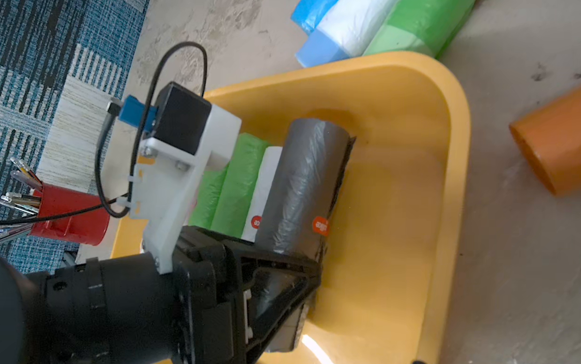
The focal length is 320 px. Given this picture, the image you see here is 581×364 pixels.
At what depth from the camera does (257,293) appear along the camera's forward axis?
0.200 metres

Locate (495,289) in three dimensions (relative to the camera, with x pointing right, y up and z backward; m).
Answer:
(0.116, -0.058, -0.196)

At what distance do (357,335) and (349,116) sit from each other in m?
0.151

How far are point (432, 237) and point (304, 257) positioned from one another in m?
0.085

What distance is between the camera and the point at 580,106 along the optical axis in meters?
0.164

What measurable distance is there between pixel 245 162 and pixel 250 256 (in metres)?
0.141

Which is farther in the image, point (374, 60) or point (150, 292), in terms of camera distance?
point (374, 60)

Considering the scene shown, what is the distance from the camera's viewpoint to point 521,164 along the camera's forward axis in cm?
20.7

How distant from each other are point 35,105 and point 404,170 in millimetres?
750

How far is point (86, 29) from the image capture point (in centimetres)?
68.5

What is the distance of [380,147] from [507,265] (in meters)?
0.109

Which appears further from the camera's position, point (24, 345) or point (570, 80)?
point (570, 80)

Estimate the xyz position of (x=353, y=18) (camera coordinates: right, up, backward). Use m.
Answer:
(0.048, 0.120, -0.267)

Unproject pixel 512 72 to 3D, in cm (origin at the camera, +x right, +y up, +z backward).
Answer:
(13.8, 6.3, -22.4)

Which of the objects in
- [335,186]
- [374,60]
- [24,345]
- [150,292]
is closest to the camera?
[24,345]

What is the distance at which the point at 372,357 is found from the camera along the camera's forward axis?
8.75 inches

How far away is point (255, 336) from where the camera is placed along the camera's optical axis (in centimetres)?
16.9

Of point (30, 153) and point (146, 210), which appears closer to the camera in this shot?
point (146, 210)

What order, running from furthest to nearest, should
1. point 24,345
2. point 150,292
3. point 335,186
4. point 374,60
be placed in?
point 335,186 > point 374,60 > point 150,292 > point 24,345

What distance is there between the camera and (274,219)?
0.221m

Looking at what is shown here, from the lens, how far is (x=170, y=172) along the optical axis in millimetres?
167

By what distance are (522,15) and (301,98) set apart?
0.147 m

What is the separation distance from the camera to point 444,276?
0.476 ft
